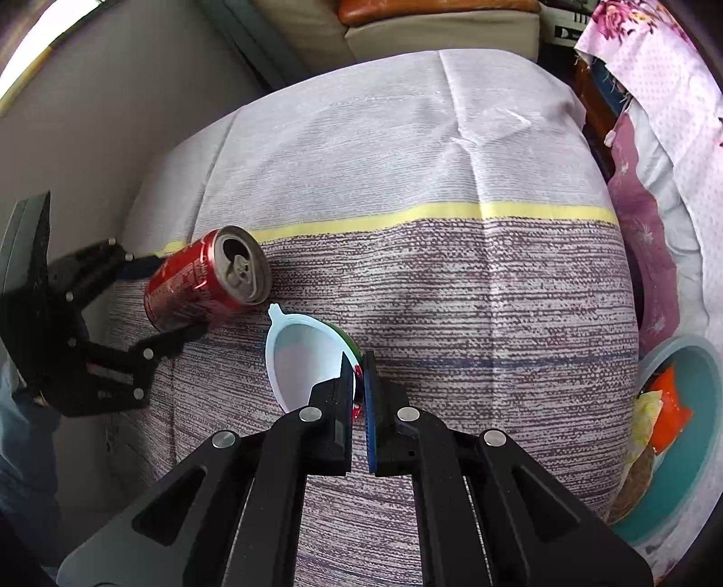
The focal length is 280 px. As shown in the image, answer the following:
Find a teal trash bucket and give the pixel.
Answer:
(692,456)

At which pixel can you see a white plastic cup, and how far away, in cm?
[303,357], 13.0 cm

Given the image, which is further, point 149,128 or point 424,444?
point 149,128

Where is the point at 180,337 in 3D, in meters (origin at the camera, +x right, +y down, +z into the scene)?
(-0.121, 0.031, 0.161)

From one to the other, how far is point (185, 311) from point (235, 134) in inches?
8.89

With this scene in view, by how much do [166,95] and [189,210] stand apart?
523 millimetres

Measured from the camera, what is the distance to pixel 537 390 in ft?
0.39

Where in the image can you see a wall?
(91, 113)

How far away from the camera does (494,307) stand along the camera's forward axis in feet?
0.45

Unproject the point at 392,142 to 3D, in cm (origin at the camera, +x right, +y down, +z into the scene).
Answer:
(2.6, -11.0, 18.3)

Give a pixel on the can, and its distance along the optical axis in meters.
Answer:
(206,278), 0.145 meters

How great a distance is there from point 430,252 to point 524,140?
0.358ft

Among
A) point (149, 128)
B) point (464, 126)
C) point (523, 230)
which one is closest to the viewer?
point (523, 230)

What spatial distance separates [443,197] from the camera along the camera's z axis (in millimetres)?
156

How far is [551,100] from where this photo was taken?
14.0 cm

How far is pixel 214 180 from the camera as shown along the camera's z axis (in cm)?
24.9

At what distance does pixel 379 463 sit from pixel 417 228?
0.421 ft

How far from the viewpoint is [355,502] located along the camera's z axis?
5.27 inches

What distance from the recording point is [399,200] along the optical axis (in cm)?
17.0

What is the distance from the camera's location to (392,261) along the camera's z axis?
0.16 meters

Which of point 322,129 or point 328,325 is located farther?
point 322,129
